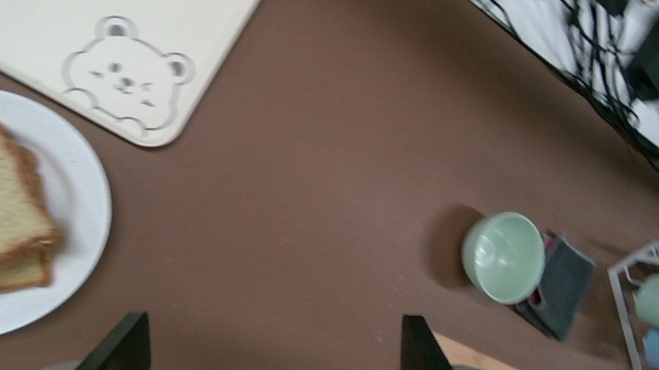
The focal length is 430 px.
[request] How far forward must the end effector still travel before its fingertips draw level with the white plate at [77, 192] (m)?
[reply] approximately 0.261 m
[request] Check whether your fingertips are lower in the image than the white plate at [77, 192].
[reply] yes
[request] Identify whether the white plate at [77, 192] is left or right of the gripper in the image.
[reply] left
